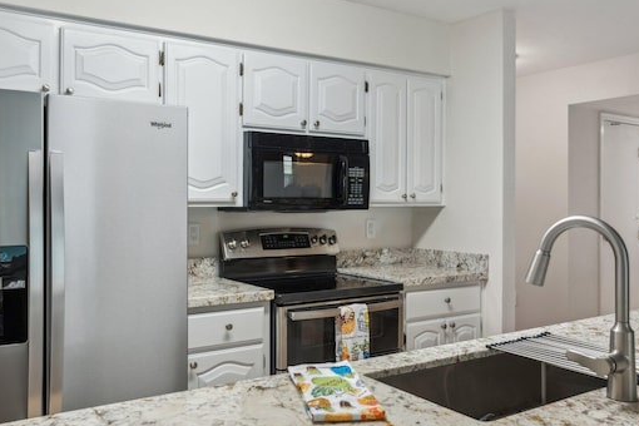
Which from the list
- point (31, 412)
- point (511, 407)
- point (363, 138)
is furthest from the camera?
point (363, 138)

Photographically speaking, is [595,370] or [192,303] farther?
[192,303]

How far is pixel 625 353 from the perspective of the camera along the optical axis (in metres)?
1.18

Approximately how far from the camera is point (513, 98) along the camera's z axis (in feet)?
11.5

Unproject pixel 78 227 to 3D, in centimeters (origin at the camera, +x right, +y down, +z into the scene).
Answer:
(-85, 5, 203)

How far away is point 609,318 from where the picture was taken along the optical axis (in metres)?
2.07

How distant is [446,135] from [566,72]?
72.9 inches

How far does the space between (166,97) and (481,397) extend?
6.34ft

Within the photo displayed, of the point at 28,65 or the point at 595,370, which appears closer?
the point at 595,370

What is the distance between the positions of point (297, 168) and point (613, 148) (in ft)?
12.0

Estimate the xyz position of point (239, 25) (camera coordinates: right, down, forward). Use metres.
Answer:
(-0.40, -0.95, 2.92)

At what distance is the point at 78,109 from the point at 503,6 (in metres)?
2.52

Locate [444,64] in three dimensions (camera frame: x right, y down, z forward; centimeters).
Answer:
(79, -95, 374)

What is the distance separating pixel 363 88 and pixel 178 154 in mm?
1491

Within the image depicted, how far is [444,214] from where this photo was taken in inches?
150

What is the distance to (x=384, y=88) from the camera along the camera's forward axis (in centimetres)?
349

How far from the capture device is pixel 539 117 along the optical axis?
204 inches

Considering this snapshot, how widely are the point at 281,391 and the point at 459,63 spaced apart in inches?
118

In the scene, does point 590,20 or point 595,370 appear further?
point 590,20

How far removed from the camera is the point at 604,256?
5.34 meters

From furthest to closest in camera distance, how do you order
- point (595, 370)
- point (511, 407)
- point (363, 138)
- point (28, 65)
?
point (363, 138) > point (28, 65) > point (511, 407) > point (595, 370)

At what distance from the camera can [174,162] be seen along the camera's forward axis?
225 cm

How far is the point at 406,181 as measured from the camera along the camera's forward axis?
3.61m
